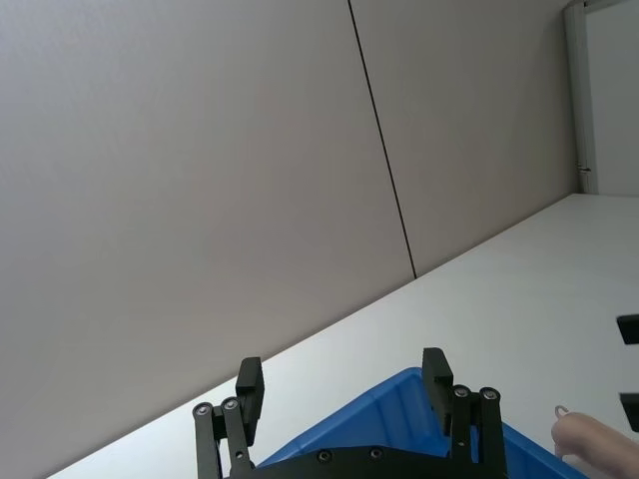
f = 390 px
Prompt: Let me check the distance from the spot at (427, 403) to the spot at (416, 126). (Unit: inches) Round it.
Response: 16 in

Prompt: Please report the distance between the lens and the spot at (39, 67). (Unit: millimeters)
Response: 395 mm, roughly.

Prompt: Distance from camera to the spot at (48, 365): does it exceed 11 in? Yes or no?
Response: Yes.

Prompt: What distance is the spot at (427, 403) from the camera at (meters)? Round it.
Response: It's 0.34 m away.

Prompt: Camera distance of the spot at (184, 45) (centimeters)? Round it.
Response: Estimated at 45 cm.

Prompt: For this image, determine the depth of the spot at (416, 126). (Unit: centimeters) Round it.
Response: Depth: 61 cm.

